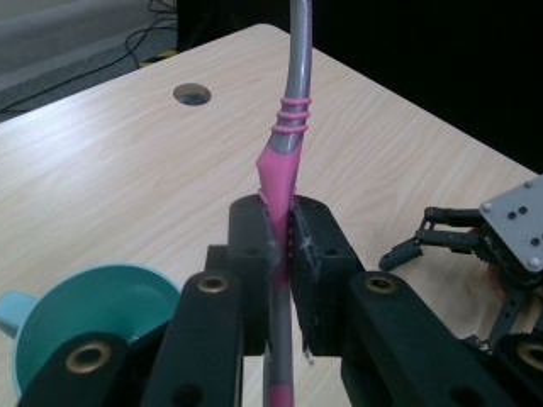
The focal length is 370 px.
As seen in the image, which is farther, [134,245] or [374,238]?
[374,238]

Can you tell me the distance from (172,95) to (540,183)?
393mm

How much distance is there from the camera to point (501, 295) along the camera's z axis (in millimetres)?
345

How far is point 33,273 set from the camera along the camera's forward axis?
287 millimetres

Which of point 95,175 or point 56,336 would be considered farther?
point 95,175

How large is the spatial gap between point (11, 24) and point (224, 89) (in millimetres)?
1709

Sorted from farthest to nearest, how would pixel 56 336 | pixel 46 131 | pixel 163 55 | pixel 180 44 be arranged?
pixel 163 55 → pixel 180 44 → pixel 46 131 → pixel 56 336

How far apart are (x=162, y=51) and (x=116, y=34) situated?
0.259 m

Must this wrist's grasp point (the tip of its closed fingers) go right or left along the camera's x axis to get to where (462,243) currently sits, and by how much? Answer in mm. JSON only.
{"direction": "right", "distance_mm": 161}

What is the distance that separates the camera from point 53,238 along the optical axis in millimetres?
310

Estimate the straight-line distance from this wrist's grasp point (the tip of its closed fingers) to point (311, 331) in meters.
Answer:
0.039

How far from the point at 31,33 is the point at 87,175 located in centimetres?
173.6

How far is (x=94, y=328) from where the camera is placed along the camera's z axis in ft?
0.745

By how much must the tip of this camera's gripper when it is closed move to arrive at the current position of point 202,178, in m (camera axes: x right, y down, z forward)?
(-0.074, -0.034, 0.276)

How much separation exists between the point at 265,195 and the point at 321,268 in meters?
0.038

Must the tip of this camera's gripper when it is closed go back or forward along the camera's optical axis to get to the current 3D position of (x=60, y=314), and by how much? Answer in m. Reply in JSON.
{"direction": "forward", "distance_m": 0.082}

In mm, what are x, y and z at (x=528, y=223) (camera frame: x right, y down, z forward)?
(171, 13, 259)

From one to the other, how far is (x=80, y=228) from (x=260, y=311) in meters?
0.299

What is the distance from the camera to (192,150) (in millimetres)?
414

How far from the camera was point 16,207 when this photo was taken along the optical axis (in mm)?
320

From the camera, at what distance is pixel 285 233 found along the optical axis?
0.354 ft

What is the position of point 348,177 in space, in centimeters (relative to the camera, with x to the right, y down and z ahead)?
(8.9, -3.1, 43.8)

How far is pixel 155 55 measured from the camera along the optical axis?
173.5cm

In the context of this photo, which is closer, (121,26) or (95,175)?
(95,175)

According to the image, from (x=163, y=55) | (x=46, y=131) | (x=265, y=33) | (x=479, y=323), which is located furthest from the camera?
(x=163, y=55)

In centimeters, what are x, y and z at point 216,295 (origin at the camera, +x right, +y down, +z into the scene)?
(-1.0, 1.7, 6.7)

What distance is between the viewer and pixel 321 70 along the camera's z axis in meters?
0.578
